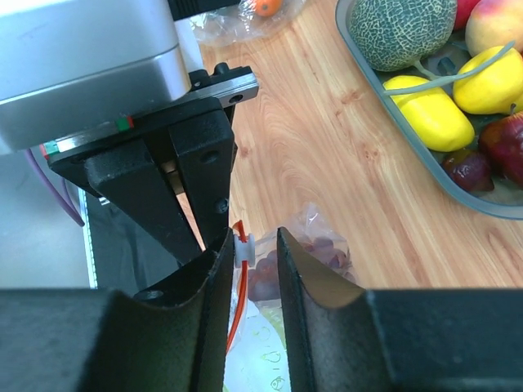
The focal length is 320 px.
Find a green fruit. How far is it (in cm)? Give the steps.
Pixel: (395, 33)
Edge pixels: (351, 35), (449, 35)
Span in the image = 449 - 351 = 98 px
Physical span ≈ 11.1 cm
Distance = focal length × physical span / span in the image = 320 × 11.1 / 98 = 36.2 cm
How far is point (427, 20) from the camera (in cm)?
34.2
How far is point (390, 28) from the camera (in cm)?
35.3
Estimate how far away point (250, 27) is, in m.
0.486
